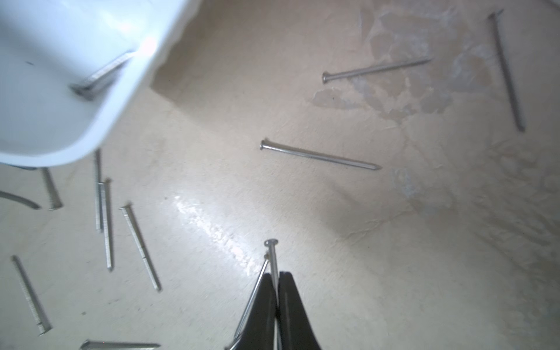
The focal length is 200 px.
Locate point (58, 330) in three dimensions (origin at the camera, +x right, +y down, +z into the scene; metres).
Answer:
(-0.209, 0.140, 0.187)

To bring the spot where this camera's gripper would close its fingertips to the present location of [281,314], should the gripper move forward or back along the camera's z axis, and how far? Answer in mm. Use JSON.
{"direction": "back", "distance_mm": 23}

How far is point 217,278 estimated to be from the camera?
0.536ft

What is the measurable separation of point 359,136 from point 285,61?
3.01 inches

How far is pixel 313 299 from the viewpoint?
15.4 centimetres

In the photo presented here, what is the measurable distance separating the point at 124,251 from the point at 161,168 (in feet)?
0.26

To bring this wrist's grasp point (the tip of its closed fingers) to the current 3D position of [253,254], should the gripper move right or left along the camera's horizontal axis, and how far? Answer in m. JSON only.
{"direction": "left", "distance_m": 0.019}

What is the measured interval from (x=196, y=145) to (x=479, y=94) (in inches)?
8.16

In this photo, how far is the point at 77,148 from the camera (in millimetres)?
86

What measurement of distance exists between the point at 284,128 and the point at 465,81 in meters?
0.13

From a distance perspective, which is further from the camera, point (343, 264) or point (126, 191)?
point (126, 191)

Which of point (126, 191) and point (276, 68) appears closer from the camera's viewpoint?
point (276, 68)

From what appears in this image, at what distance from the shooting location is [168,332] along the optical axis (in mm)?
172

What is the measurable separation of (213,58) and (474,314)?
263 millimetres

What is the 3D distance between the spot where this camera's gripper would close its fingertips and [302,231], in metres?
0.06

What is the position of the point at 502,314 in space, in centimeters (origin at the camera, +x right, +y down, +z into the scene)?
(15.9, 9.2, 13.8)

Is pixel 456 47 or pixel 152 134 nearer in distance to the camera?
pixel 456 47

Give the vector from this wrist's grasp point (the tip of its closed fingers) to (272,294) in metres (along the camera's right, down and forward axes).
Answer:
(-0.003, -0.005, -0.016)

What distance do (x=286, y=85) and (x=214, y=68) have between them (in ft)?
0.20

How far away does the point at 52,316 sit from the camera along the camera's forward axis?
0.19 m

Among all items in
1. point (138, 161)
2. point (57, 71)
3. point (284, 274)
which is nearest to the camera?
point (284, 274)

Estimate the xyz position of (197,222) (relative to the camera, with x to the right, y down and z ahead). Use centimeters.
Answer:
(-6.6, 3.7, 16.3)

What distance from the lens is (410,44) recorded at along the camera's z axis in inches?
5.40

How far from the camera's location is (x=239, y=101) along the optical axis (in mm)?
154

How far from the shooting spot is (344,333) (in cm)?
15.2

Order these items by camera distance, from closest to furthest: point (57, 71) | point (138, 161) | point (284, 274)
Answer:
point (284, 274) → point (57, 71) → point (138, 161)

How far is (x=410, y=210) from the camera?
0.466 feet
